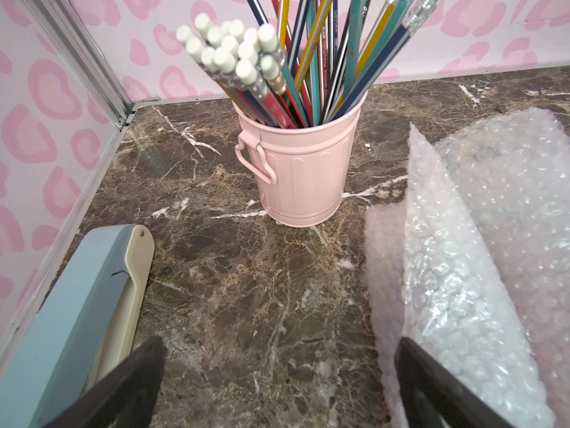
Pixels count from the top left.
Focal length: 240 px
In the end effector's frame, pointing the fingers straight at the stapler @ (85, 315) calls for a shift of 132 mm to the left and 44 mm down.
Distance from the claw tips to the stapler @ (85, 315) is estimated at 150 mm.
